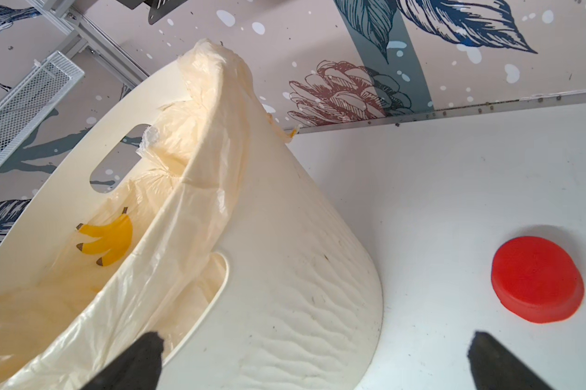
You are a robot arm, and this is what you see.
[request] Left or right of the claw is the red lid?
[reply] right
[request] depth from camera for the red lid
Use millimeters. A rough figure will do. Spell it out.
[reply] two hundred eighty-one millimetres
